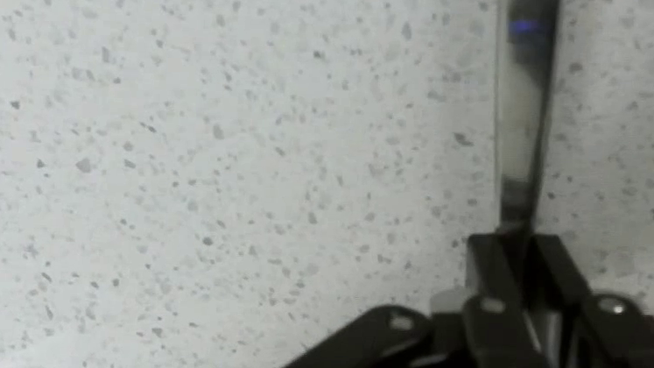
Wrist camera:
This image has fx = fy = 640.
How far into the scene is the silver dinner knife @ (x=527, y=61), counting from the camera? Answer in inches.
5.9 in
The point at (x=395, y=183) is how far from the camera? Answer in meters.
0.176 m
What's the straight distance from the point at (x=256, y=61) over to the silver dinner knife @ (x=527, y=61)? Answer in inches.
2.9 in
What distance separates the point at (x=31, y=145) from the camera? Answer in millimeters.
214 mm
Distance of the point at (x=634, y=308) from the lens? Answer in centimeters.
12.1 cm
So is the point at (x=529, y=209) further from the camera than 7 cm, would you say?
yes
